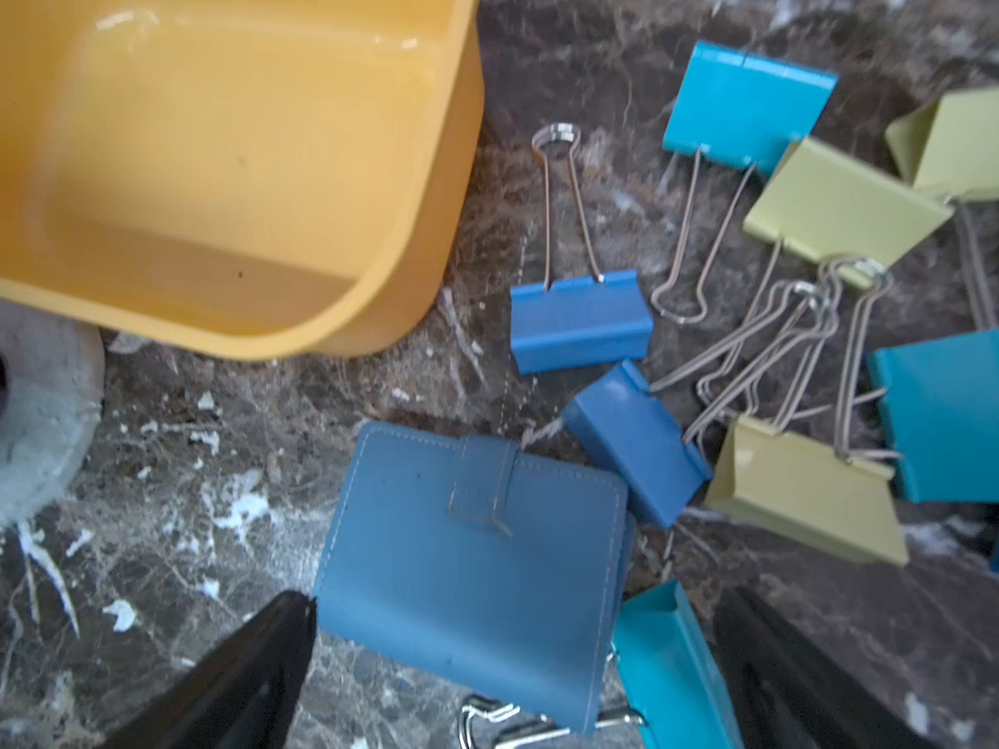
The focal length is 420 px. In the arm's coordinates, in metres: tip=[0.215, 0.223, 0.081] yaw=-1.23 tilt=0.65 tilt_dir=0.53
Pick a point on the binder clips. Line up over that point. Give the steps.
Binder clips: at (823, 486)
Spot straight below the gripper: (530, 564)
Error right in the image ≈ 0.095 m
Error up in the image ≈ 0.023 m
Image right, in the arm's axes = (cos(yaw), sin(yaw)) = (cos(-1.23), sin(-1.23)) = (0.334, -0.942)
Image up, in the arm's axes = (-sin(yaw), cos(yaw)) = (0.942, 0.334)
Move = error right · image right + error up · image up = 0.095 · (0.334, -0.942) + 0.023 · (0.942, 0.334) = (0.053, -0.082) m
New position = tip + move = (0.215, 0.223) + (0.053, -0.082) = (0.268, 0.141) m
Length of the move = √(0.053² + (-0.082)²) = 0.098 m
Lined up before moving (within 0.02 m)? 0.098 ≥ 0.02, so no
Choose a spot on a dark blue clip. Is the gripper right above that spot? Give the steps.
Dark blue clip: at (579, 322)
Spot straight below the gripper: (530, 564)
Error right in the image ≈ 0.018 m
Error up in the image ≈ 0.077 m
Image right, in the arm's axes = (cos(yaw), sin(yaw)) = (cos(-1.23), sin(-1.23)) = (0.334, -0.942)
Image up, in the arm's axes = (-sin(yaw), cos(yaw)) = (0.942, 0.334)
Move = error right · image right + error up · image up = 0.018 · (0.334, -0.942) + 0.077 · (0.942, 0.334) = (0.079, 0.009) m
New position = tip + move = (0.215, 0.223) + (0.079, 0.009) = (0.294, 0.232) m
Length of the move = √(0.079² + 0.009²) = 0.080 m
Lined up (within 0.02 m)? 0.080 ≥ 0.02, so no
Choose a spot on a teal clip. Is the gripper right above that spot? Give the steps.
Teal clip: at (666, 655)
Spot straight below the gripper: (530, 564)
Error right in the image ≈ 0.043 m
Error up in the image ≈ -0.027 m
Image right, in the arm's axes = (cos(yaw), sin(yaw)) = (cos(-1.23), sin(-1.23)) = (0.334, -0.942)
Image up, in the arm's axes = (-sin(yaw), cos(yaw)) = (0.942, 0.334)
Move = error right · image right + error up · image up = 0.043 · (0.334, -0.942) + (-0.027) · (0.942, 0.334) = (-0.011, -0.050) m
New position = tip + move = (0.215, 0.223) + (-0.011, -0.050) = (0.204, 0.173) m
Length of the move = √((-0.011)² + (-0.050)²) = 0.051 m
Lined up (within 0.02 m)? 0.051 ≥ 0.02, so no
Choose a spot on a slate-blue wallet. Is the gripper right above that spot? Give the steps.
Slate-blue wallet: at (472, 550)
Spot straight below the gripper: (530, 564)
Error right in the image ≈ -0.020 m
Error up in the image ≈ 0.003 m
Image right, in the arm's axes = (cos(yaw), sin(yaw)) = (cos(-1.23), sin(-1.23)) = (0.334, -0.942)
Image up, in the arm's axes = (-sin(yaw), cos(yaw)) = (0.942, 0.334)
Move = error right · image right + error up · image up = -0.020 · (0.334, -0.942) + 0.003 · (0.942, 0.334) = (-0.004, 0.020) m
New position = tip + move = (0.215, 0.223) + (-0.004, 0.020) = (0.211, 0.243) m
Length of the move = √((-0.004)² + 0.020²) = 0.02040 m
Lined up (within 0.02 m)? 0.02040 ≥ 0.02, so no
